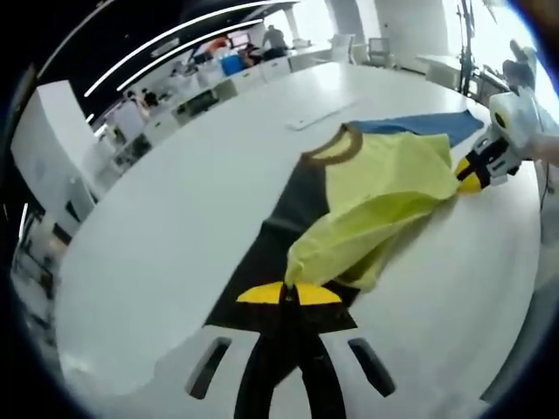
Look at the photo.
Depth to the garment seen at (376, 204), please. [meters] ~0.162 meters.
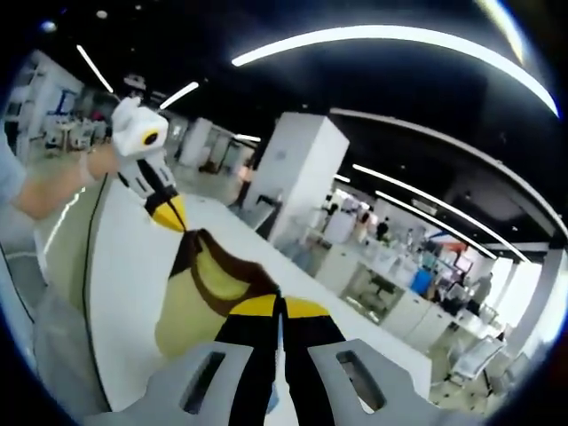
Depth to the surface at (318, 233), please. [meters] ~2.666 meters.
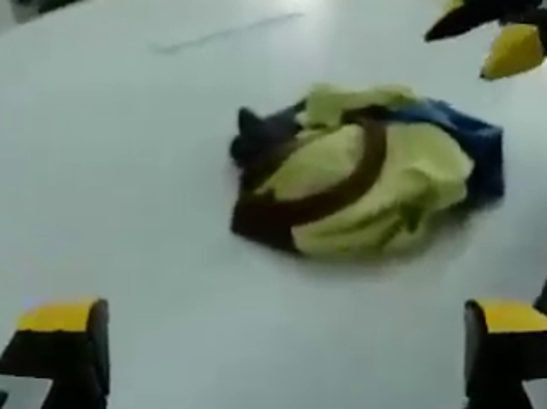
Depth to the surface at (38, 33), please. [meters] ~0.676 meters.
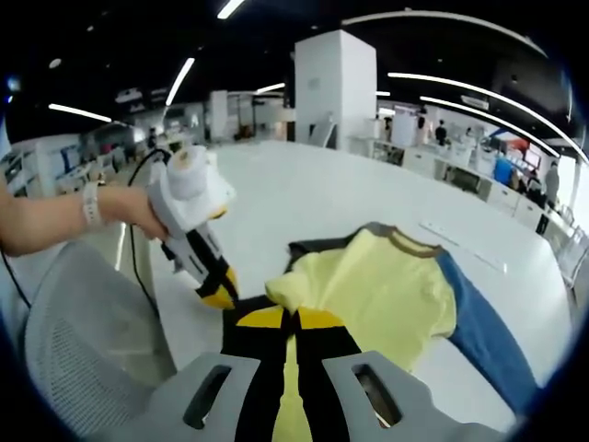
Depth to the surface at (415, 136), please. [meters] ~2.033 meters.
